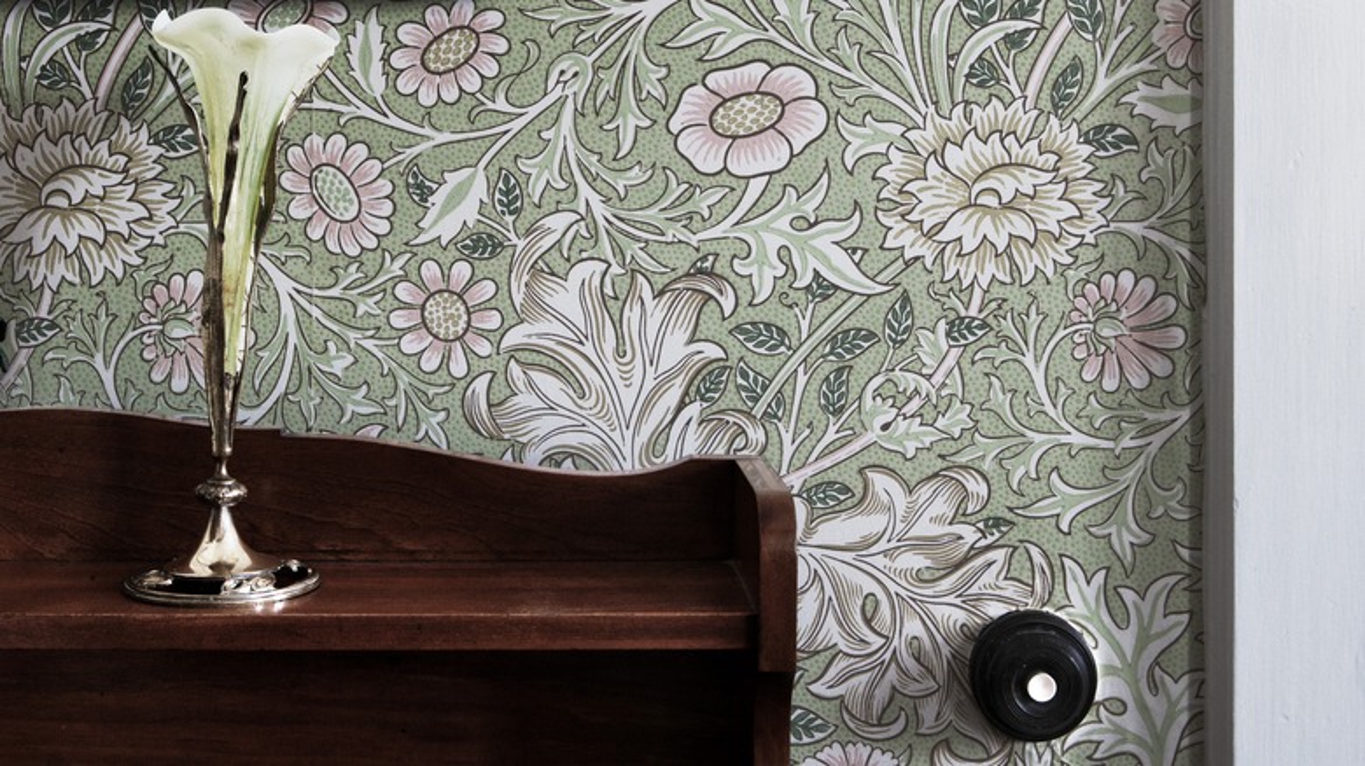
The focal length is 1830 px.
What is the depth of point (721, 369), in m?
1.06
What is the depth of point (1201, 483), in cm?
105.5
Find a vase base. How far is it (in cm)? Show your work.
Location: (223, 586)
Edge pixels: (123, 591), (321, 581)
Span in the image = √((321 - 123)² + (591 - 581)²) = 198 px
Physical span ≈ 9.9 cm
Distance from the camera = focal length × physical span / span in the image = 1830 × 9.9 / 198 = 91.5 cm
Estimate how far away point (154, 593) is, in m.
0.91
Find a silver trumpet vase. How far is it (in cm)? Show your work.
Location: (233, 245)
Edge pixels: (217, 602), (244, 25)
Span in the image = √((244 - 217)² + (602 - 25)²) = 578 px
Physical span ≈ 29.4 cm
Distance from the camera = focal length × physical span / span in the image = 1830 × 29.4 / 578 = 93.1 cm
